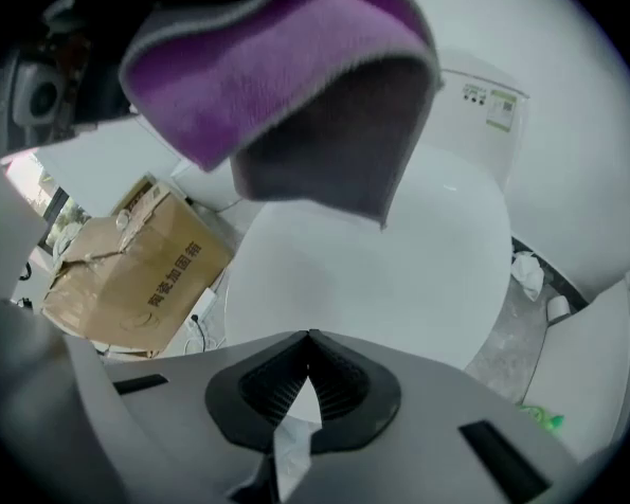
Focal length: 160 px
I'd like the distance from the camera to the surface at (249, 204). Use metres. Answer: 1.063
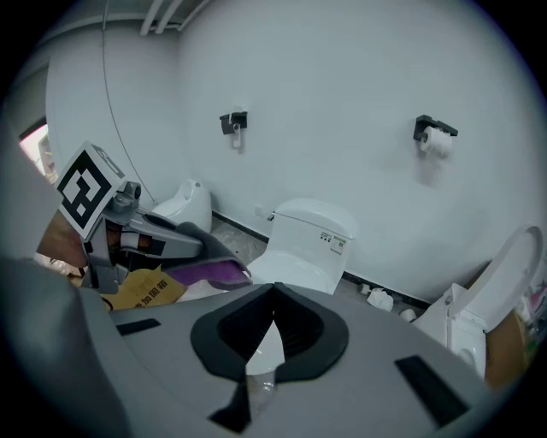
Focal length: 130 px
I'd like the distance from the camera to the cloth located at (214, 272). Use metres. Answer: 0.178
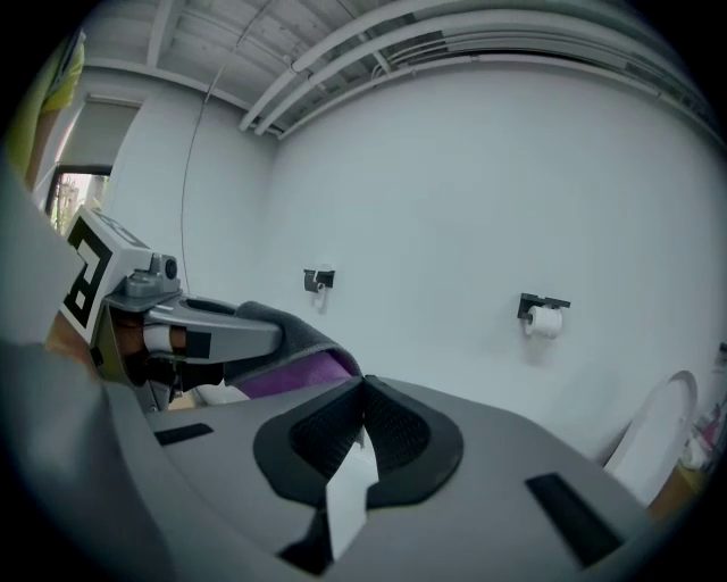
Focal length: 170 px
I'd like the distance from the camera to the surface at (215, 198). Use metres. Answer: 1.160
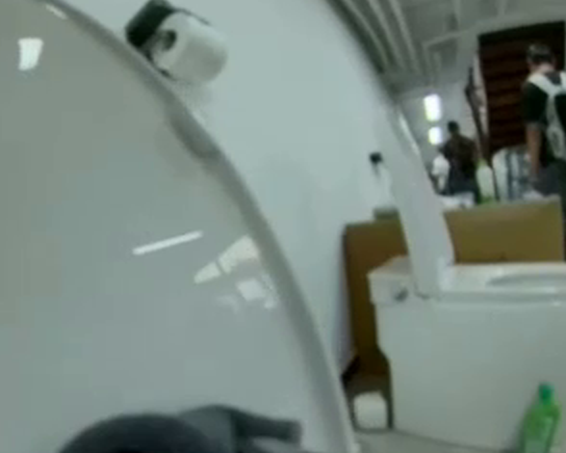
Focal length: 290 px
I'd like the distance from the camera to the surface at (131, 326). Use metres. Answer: 0.096
